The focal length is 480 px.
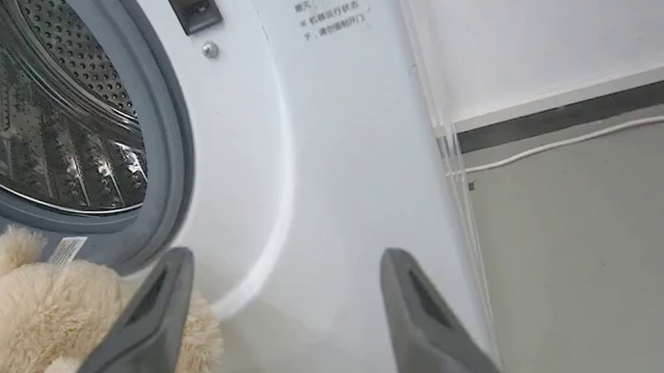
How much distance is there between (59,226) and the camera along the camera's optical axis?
452mm

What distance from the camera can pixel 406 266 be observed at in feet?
0.342

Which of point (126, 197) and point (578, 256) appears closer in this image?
point (126, 197)

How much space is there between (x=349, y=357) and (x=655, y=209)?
1.612 ft

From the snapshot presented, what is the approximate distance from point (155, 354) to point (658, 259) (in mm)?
666

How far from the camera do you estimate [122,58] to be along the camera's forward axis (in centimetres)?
26.5

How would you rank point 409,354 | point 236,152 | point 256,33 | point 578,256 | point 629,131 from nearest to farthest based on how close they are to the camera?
1. point 409,354
2. point 256,33
3. point 236,152
4. point 578,256
5. point 629,131

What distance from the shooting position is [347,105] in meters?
0.252

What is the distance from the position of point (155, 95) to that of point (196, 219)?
10.0 centimetres

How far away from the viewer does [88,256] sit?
0.382 m

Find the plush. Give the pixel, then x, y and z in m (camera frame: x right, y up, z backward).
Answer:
(43, 326), at (-0.173, -0.083, -0.258)

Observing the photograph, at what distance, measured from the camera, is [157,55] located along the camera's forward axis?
269 millimetres

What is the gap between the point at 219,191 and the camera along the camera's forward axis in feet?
1.054

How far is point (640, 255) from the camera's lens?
60.8cm

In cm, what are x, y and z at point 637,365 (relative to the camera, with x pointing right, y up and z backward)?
(31.3, -18.5, -50.4)

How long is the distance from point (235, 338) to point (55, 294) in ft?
0.530

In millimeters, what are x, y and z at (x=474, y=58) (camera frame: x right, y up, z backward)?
(216, 196, -787)

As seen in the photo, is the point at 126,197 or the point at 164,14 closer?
the point at 164,14
